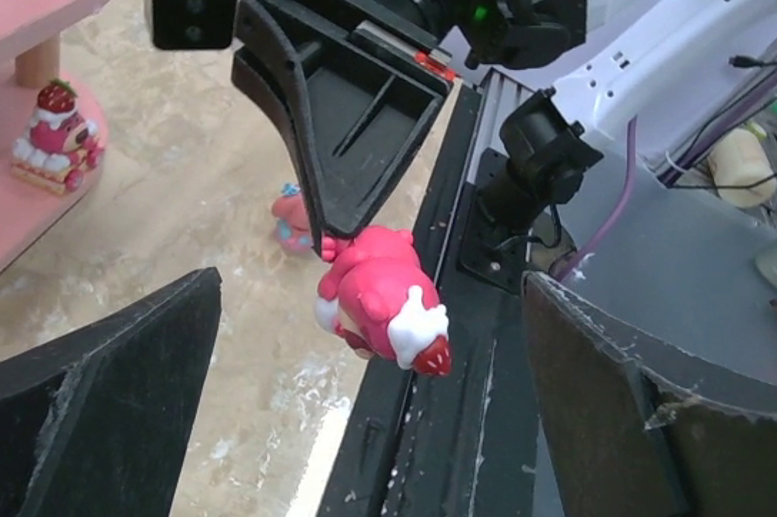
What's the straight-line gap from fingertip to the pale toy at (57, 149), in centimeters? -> 30.9 cm
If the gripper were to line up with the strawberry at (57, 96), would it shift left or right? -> left
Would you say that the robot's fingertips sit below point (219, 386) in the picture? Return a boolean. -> false
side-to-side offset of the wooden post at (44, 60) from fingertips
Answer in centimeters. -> left: 25.7 cm
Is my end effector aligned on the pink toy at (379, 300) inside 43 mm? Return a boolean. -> true
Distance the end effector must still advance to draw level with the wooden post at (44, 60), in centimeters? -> 27.1 cm
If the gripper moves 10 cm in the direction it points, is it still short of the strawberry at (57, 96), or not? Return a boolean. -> true
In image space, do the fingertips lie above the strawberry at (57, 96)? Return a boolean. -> false
